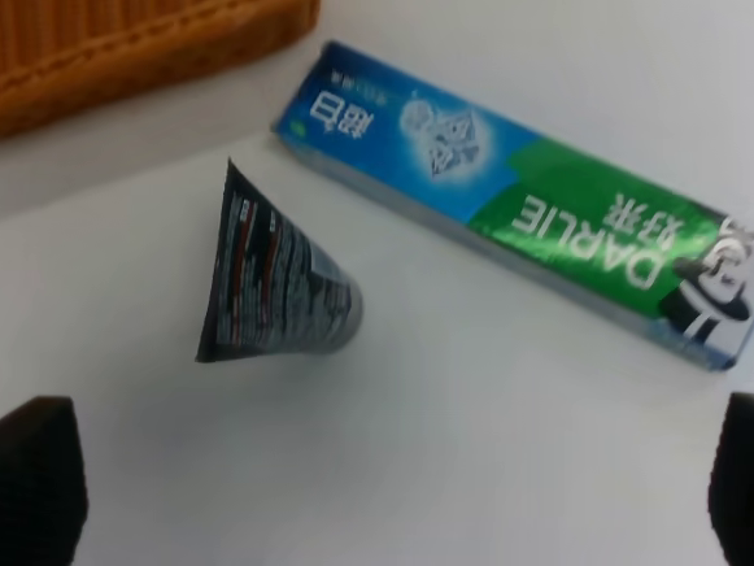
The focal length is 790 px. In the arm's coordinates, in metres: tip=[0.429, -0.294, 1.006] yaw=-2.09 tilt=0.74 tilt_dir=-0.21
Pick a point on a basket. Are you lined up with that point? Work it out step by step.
Basket: pixel (77, 29)
Going straight down, the gripper lands at: (526, 485)
Offset right in the image ≈ -0.242 m
Offset up in the image ≈ 0.258 m
Image right, in the arm's axes = (cos(yaw), sin(yaw)) = (cos(-2.09), sin(-2.09)) = (-0.496, -0.868)
Image up, in the arm's axes = (-sin(yaw), cos(yaw)) = (0.868, -0.496)
Move = offset right * image right + offset up * image up = -0.242 * (-0.496, -0.868) + 0.258 * (0.868, -0.496) = (0.344, 0.082) m
New position = tip + move = (0.429, -0.294) + (0.344, 0.082) = (0.773, -0.212) m
Distance to move = sqrt(0.344^2 + 0.082^2) = 0.354 m
Lined up (within 0.02 m)? 0.354 >= 0.02, so no
